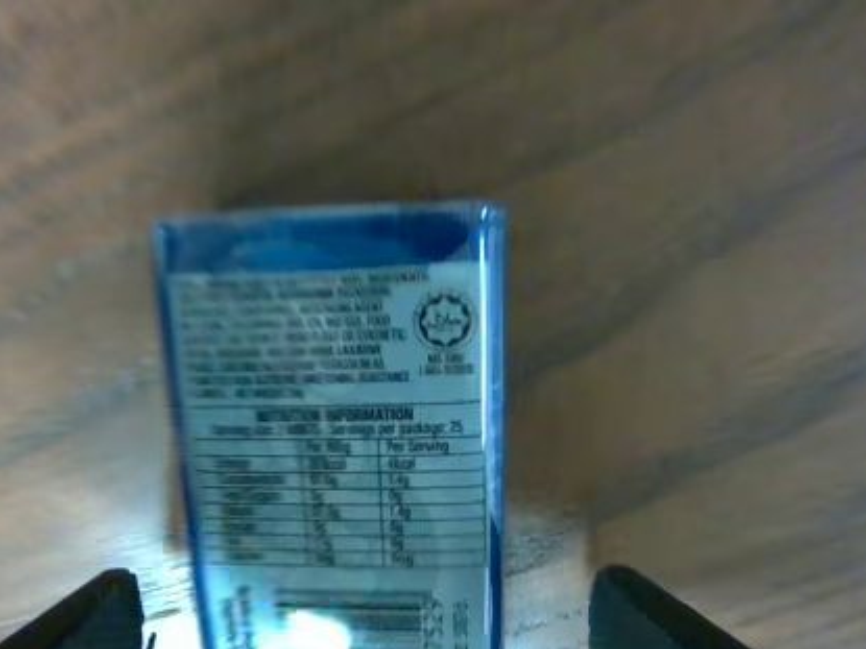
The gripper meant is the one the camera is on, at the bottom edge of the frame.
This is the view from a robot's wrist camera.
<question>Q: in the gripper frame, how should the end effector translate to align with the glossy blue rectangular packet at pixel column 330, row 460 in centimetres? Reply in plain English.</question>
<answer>Shift it 0.3 cm left and 3.1 cm up.</answer>
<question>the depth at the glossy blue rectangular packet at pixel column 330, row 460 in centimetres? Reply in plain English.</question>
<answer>Around 7.6 cm.</answer>
